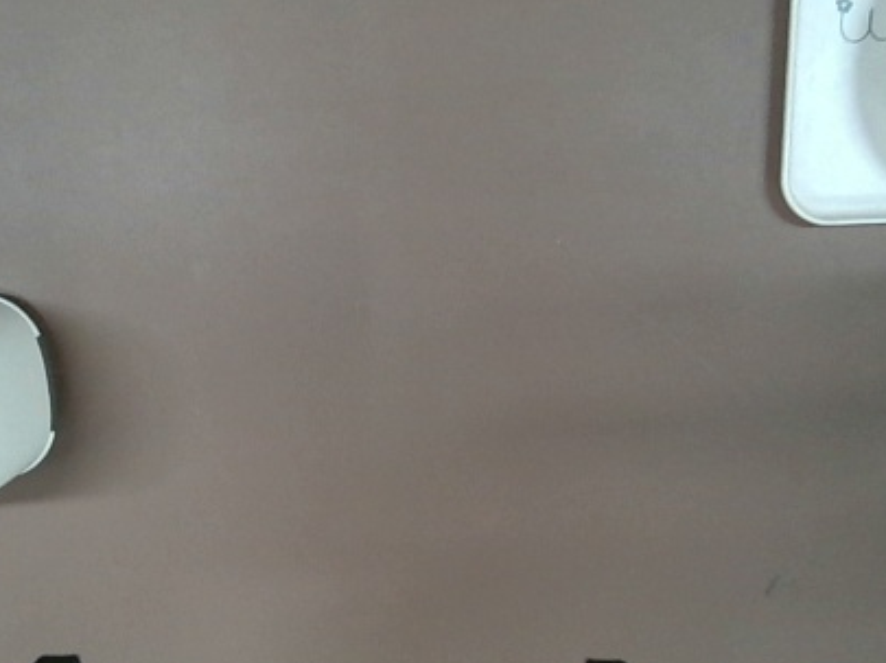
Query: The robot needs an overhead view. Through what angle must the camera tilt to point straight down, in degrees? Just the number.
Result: 9
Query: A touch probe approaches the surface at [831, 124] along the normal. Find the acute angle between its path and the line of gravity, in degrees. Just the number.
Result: 1
